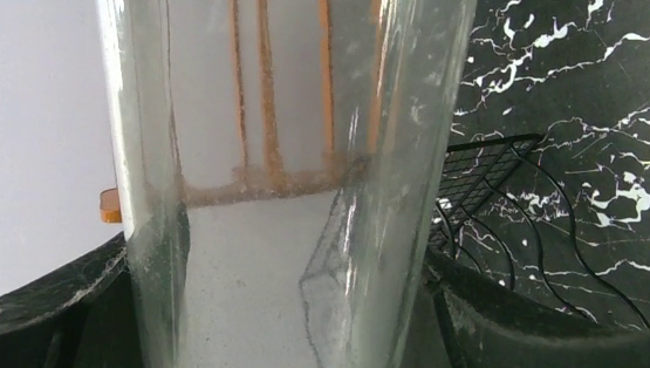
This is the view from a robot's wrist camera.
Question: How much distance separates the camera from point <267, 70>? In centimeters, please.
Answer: The estimated depth of point <267, 70> from the camera is 6.6 cm.

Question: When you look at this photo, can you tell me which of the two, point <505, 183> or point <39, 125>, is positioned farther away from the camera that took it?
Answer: When point <505, 183> and point <39, 125> are compared by camera distance, the farther is point <39, 125>.

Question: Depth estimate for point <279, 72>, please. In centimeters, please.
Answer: The z-distance from the camera to point <279, 72> is 6.7 cm.

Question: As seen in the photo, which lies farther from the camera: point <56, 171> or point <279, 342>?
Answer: Of the two, point <56, 171> and point <279, 342>, the farther is point <56, 171>.

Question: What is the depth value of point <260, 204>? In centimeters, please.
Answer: Measured from the camera, point <260, 204> is 7.6 cm away.

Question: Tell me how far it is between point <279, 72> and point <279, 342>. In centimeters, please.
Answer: The segment joining point <279, 72> and point <279, 342> has a length of 4.8 cm.

